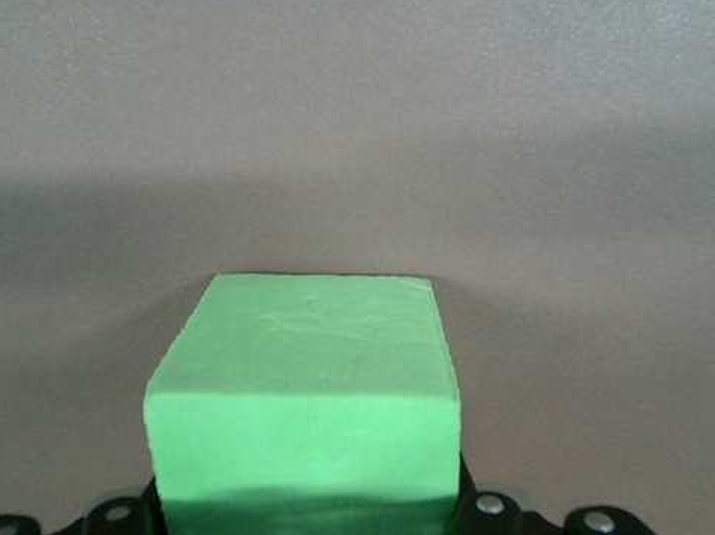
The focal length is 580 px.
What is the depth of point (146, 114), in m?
0.158
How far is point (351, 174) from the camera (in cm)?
16.2
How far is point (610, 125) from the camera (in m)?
0.161
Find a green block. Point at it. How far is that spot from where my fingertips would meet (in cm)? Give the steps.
Where the fingertips would meet: at (320, 445), depth ≈ 16.4 cm
Green block: at (303, 408), depth ≈ 10.5 cm
Forward = object depth - fingertip depth = 10.5 - 16.4 = -5.9 cm
Right of the fingertips ≈ 0.1 cm
Down from the fingertips ≈ -2.8 cm
Total distance = sqrt(forward^2 + right^2 + down^2) = sqrt((-5.9)^2 + 0.1^2 + (-2.8)^2) = 6.5 cm
